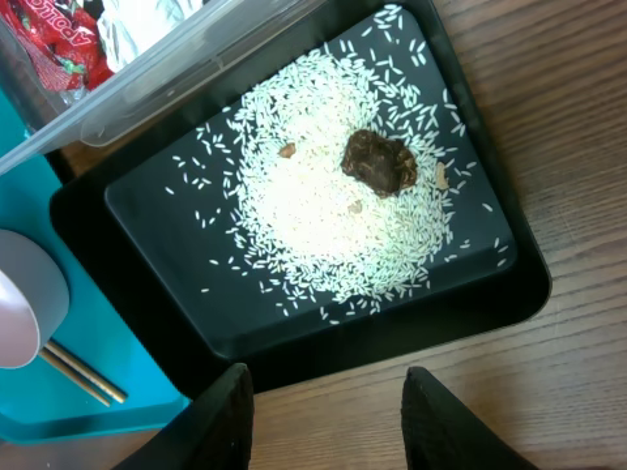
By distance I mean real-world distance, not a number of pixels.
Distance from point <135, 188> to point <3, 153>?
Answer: The distance is about 11.4 cm.
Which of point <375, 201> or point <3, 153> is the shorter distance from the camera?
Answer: Point <375, 201>, it seems.
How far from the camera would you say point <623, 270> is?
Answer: Around 23.7 cm.
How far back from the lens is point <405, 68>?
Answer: Point <405, 68> sits about 22.2 cm away.
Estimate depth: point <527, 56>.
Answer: Close to 20.7 cm.
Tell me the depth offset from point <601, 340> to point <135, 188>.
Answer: Around 4.5 cm, I think.
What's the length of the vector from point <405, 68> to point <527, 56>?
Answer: approx 6.0 cm
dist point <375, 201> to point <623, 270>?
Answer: The distance is about 14.8 cm.
